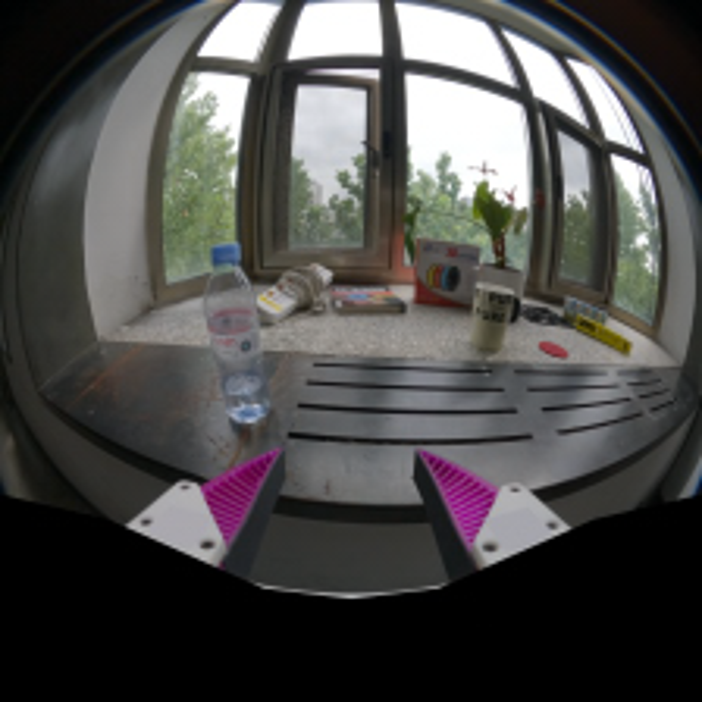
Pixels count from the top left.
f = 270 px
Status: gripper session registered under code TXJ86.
### Compared to pixel (562, 490), how much farther from the lens is the counter located at (440, 402) in centimeters?
15.3 centimeters.

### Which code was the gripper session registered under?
The session was registered under code TXJ86.

### Please tell me the depth of pixel (199, 390) as seen from the camera. Measure in centimeters.
Estimated at 38.3 centimeters.

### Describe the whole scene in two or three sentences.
A fisheye view shows a gripper with magenta-ribbed fingers facing a windowsill and a dark slotted surface in front of it. A clear bottle with a blue cap stands on the left, while a mug, a potted plant, a box and other small items sit further back. Trees and a pale sky are visible through the large windows.

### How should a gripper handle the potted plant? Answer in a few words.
Hold the pot, keep it upright.

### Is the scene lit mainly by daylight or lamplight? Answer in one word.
Daylight

### For this image, determine the depth of pixel (343, 173). Measure in centimeters.
Depth: 95.4 centimeters.

